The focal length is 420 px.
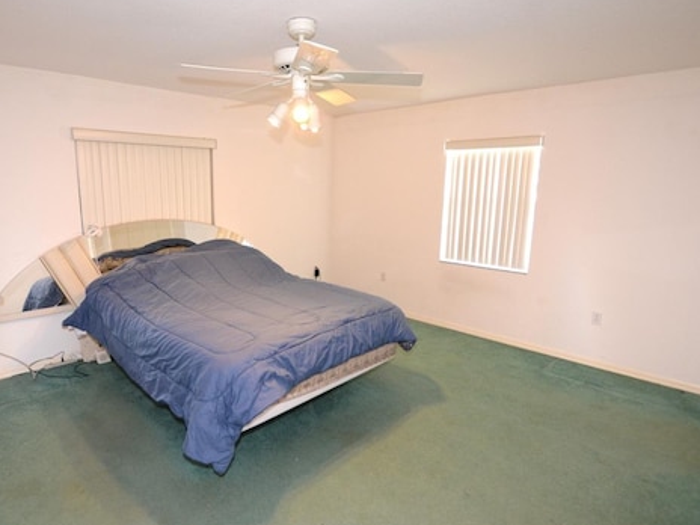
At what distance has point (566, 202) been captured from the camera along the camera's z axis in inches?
153

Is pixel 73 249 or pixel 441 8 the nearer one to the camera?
pixel 441 8

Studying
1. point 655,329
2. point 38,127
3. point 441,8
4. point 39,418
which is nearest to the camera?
point 441,8

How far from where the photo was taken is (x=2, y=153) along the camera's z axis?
9.22 feet

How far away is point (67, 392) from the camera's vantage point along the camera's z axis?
282 centimetres

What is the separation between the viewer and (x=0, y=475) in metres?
1.98

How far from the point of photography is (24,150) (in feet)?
9.55

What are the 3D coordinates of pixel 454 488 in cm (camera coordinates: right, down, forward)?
(53, 117, 223)

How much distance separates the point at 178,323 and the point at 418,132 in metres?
3.35

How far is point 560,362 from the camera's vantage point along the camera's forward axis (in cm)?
391

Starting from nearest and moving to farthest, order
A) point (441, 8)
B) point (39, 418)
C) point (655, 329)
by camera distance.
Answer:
point (441, 8)
point (39, 418)
point (655, 329)

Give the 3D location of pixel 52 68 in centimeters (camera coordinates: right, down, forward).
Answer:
(-225, -146, 289)

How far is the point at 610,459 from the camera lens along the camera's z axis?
102 inches

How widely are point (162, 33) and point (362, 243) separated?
342cm

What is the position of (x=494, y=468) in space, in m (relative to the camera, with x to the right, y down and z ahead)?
(0.78, 1.14, 2.41)

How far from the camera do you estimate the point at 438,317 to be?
4.77m

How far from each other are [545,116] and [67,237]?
4.24 m

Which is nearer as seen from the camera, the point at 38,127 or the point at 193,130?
the point at 38,127

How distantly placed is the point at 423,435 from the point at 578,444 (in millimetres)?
927

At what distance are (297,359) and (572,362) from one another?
2802 millimetres

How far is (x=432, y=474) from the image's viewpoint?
2.31m

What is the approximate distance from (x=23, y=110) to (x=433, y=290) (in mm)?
4125

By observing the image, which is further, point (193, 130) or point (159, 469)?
point (193, 130)
